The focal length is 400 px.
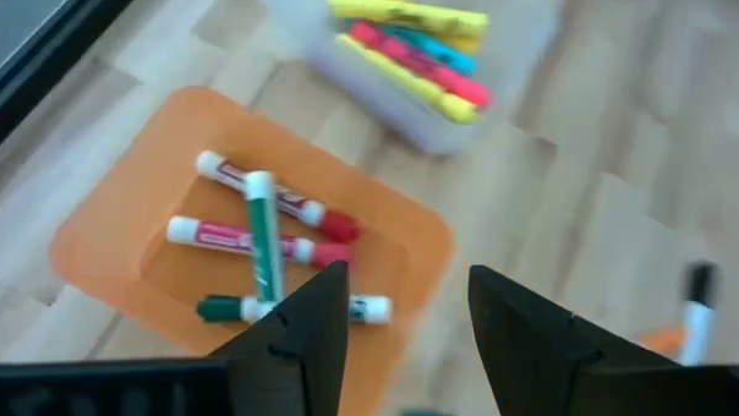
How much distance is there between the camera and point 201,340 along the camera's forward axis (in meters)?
0.26

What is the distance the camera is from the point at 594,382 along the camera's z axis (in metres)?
0.06

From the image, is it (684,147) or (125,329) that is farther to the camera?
(684,147)

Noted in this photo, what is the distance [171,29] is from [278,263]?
8.47 inches

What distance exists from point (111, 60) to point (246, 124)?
11.7 cm

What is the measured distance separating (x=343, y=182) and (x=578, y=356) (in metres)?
0.25

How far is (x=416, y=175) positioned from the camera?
304 mm

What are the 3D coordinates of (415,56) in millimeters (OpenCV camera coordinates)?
(36, -119, 313)

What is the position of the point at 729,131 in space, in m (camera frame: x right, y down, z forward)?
(0.324, -0.069, 0.345)

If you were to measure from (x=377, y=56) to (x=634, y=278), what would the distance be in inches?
10.31

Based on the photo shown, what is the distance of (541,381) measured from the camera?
0.226 ft

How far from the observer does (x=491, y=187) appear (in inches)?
12.09

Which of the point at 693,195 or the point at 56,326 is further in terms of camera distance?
the point at 693,195

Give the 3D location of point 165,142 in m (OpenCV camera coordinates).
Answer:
(-0.149, -0.048, 0.293)

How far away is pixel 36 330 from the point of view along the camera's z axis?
251 millimetres

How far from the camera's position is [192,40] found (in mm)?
320

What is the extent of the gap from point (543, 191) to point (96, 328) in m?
0.33

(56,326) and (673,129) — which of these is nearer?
(56,326)

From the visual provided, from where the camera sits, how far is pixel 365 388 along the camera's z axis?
0.847 ft

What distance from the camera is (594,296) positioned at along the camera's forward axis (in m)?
0.29

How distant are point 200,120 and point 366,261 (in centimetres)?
16.4
